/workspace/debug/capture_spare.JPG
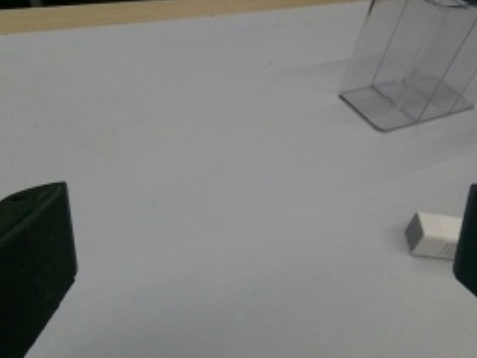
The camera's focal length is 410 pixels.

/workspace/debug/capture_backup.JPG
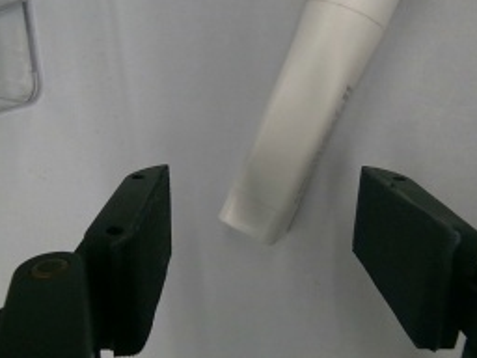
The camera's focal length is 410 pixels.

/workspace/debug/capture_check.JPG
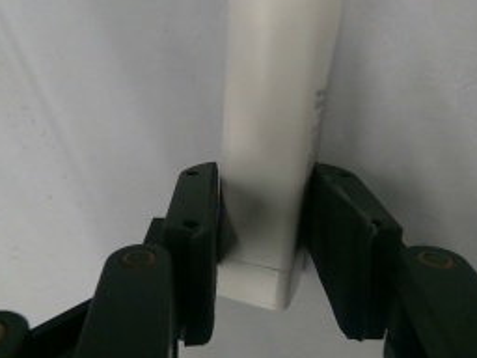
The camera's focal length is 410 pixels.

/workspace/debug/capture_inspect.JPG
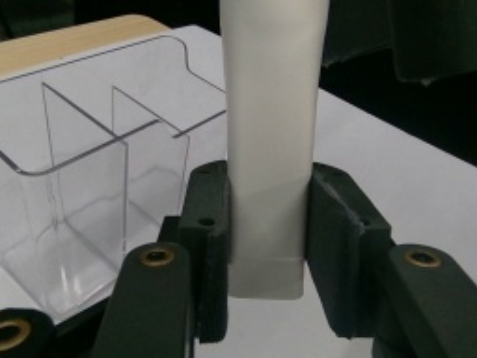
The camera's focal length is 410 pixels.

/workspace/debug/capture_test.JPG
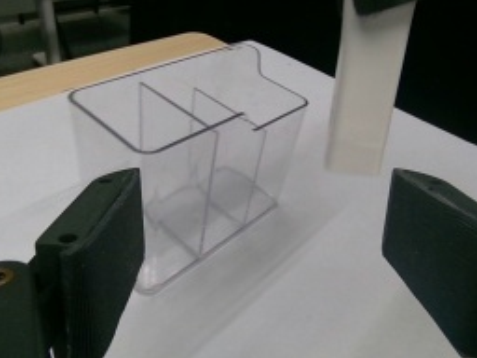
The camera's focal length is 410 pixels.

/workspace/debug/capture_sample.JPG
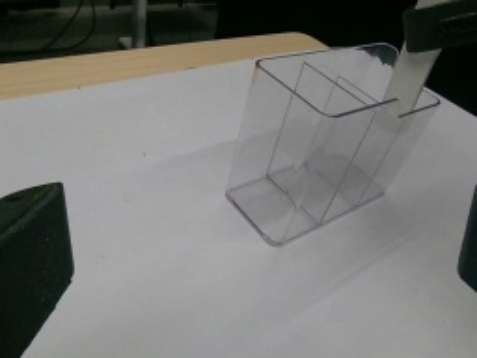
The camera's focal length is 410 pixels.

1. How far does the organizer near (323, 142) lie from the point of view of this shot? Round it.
21 centimeters
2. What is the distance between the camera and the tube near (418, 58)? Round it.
25 centimeters
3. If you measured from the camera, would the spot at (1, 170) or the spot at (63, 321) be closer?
The spot at (63, 321)
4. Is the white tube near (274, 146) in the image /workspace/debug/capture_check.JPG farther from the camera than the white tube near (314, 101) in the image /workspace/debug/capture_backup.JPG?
No
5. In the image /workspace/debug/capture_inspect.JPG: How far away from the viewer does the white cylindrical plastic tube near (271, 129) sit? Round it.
8 centimeters
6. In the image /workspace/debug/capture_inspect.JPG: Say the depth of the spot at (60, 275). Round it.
19 centimeters
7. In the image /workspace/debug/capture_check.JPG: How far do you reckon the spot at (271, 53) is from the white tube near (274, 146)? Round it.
2 centimeters
